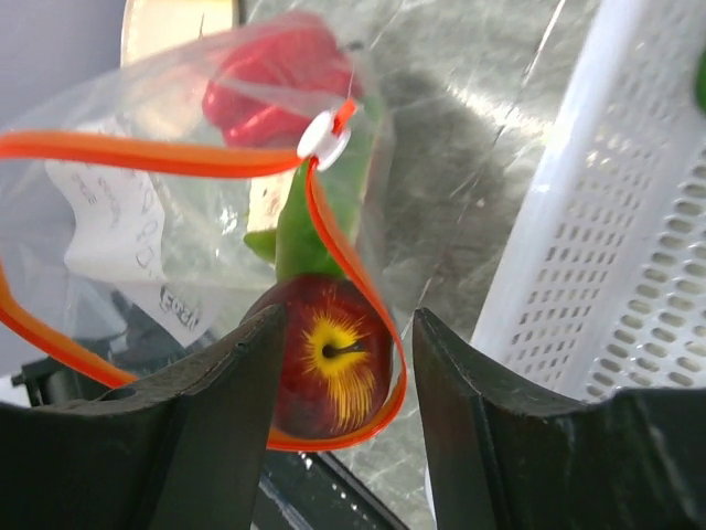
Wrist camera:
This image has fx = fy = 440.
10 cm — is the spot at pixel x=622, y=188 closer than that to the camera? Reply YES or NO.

NO

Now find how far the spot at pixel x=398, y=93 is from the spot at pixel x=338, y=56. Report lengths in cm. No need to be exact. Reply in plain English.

The spot at pixel x=338, y=56 and the spot at pixel x=398, y=93 sit about 8 cm from each other.

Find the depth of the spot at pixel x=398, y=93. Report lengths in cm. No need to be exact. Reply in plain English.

Along the camera's viewing axis, the spot at pixel x=398, y=93 is 32 cm out.

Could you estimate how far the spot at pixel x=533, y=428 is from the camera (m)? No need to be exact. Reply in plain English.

The distance from the camera to the spot at pixel x=533, y=428 is 0.04 m.

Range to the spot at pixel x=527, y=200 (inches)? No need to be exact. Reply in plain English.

In camera coordinates, the spot at pixel x=527, y=200 has a depth of 7 in.

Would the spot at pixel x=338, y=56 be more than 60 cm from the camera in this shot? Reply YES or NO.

NO

